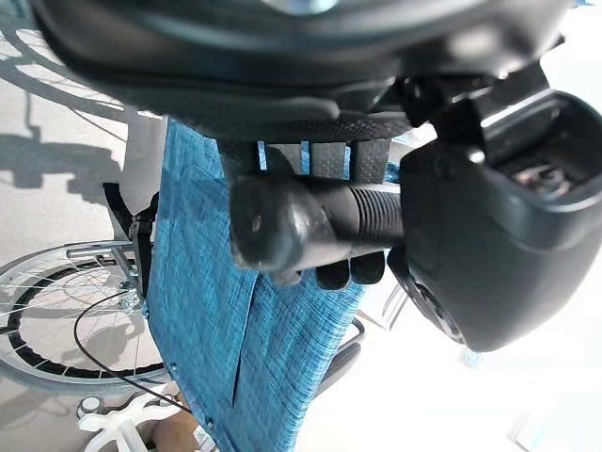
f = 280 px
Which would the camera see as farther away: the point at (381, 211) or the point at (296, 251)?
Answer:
The point at (381, 211).
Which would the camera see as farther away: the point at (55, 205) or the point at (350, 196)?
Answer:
The point at (55, 205).
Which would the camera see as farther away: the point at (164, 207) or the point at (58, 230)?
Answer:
The point at (58, 230).
